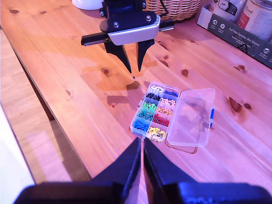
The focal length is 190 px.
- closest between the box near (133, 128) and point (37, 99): the box near (133, 128)
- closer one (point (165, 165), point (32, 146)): point (165, 165)
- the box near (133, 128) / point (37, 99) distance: 125.2 cm
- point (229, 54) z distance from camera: 51.1 cm
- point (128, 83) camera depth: 41.9 cm
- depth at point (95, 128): 34.3 cm
